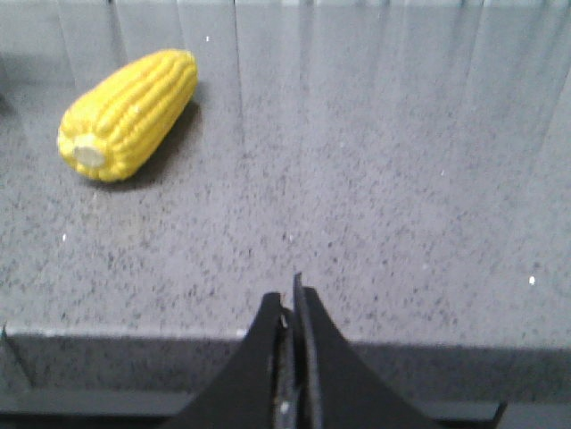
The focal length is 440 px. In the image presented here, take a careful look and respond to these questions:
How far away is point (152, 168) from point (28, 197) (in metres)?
0.07

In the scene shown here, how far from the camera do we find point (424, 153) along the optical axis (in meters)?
0.30

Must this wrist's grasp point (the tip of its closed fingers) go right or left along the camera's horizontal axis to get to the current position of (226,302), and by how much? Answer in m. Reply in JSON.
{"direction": "left", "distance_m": 0.027}

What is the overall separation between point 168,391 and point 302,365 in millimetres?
122

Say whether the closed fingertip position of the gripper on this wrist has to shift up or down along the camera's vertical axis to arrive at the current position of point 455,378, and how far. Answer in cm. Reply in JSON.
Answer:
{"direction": "down", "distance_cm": 3.9}

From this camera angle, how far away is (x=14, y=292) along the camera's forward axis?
0.635ft

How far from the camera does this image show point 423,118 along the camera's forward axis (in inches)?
13.60

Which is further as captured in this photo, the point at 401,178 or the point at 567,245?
the point at 401,178

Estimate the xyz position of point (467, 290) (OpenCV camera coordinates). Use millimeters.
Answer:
(81, 38, 194)

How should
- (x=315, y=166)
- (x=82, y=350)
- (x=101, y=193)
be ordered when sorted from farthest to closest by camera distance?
(x=315, y=166) → (x=101, y=193) → (x=82, y=350)

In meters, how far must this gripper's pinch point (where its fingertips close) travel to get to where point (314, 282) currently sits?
0.08

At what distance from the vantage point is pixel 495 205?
0.25m

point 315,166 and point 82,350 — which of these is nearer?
point 82,350

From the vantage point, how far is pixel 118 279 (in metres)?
0.20

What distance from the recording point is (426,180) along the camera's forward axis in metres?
0.27

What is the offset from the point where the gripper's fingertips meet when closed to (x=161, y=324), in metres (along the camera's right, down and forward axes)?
(-0.052, 0.017, 0.063)

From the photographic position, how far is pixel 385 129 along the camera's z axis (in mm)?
330

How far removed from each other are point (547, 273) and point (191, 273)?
0.16m

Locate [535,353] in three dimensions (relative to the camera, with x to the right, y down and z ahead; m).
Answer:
(0.098, 0.058, 0.172)

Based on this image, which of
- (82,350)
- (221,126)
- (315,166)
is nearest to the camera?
(82,350)

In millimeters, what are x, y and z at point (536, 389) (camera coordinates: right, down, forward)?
(104, 76, 181)

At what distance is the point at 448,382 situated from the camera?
0.594 ft

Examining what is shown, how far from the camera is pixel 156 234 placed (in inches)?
8.94

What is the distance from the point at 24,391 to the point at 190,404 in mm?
164

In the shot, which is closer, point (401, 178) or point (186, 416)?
point (186, 416)

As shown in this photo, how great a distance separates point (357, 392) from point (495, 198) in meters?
0.22

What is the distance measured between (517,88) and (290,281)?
1.053 feet
